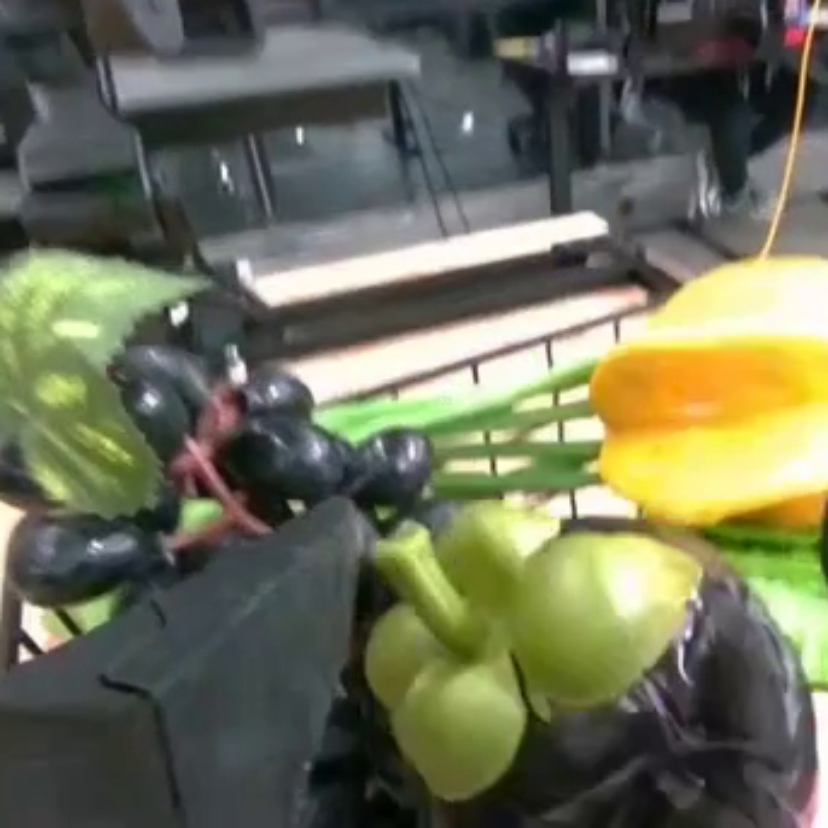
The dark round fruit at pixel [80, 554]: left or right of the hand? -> left
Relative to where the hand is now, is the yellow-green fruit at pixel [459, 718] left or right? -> left
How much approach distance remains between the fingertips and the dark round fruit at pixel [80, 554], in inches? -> 0.7
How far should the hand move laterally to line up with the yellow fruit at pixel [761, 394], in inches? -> right by 1.7
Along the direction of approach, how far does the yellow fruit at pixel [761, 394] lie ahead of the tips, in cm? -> 7.3
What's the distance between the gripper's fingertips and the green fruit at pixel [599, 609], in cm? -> 1.3
